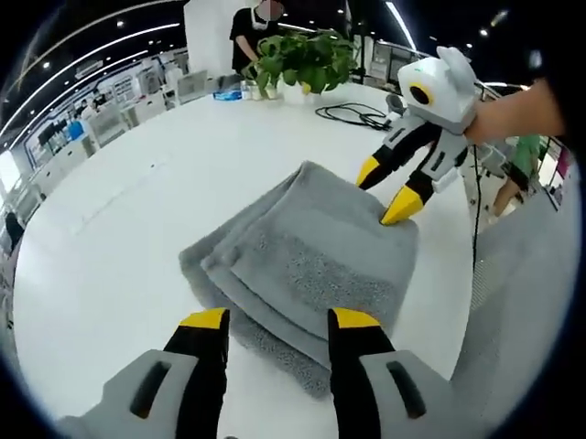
The extra depth of the spot at (347,60) over the spot at (424,198) is 28.6 cm.
Measured from the camera, the spot at (348,240) is 18.3 cm away.
Between the spot at (420,145) and the spot at (191,304), the lens is nearest to the spot at (191,304).
The range from the camera to the spot at (303,190) is 22.1 cm.
Measured from the camera, the spot at (222,231) is 19.6 cm away.
Going straight from the spot at (347,60) to the spot at (222,231) covers 64.2 cm.
Going straight from the spot at (424,198) to the spot at (191,304) covers 24.8 cm.
